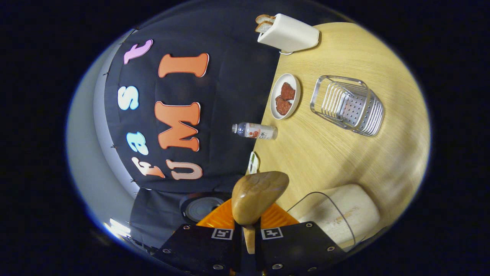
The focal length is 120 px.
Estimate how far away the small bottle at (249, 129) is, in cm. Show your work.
Physical size ≈ 18.4 cm
Endpoints: (231, 127), (276, 134)
Size in the image = √((276 − 231)² + (134 − 127)²) = 46 px
Depth = focal length × physical size / size in the image = 120 × 18.4 / 46 = 48.0 cm
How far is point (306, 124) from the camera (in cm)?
32.5
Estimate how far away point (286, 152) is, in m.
0.418
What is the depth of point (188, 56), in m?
0.448
